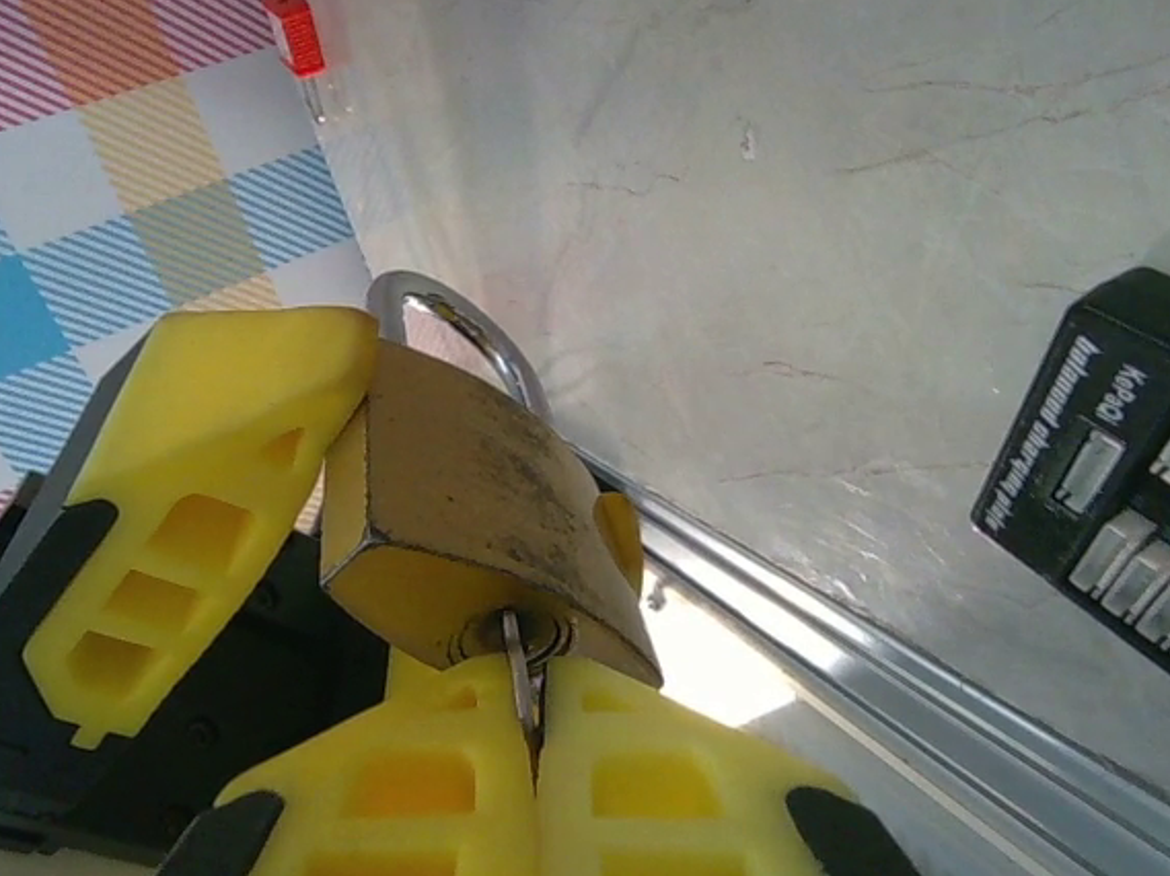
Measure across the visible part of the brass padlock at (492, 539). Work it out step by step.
True span ≈ 4.4 cm
Opposite edges: (327, 460), (638, 610)
Span in the image = √((638 - 327)² + (610 - 460)²) = 345 px
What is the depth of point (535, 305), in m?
0.409
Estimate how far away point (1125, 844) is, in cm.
21.4
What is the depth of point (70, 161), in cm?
64.1
